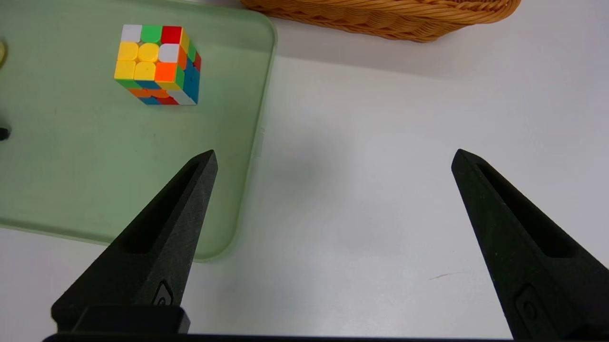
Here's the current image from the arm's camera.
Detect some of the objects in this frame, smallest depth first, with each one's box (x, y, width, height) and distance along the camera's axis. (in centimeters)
- rubik's cube: [114, 24, 87, 81], 27.4 cm
- green tray: [0, 0, 276, 261], 31.6 cm

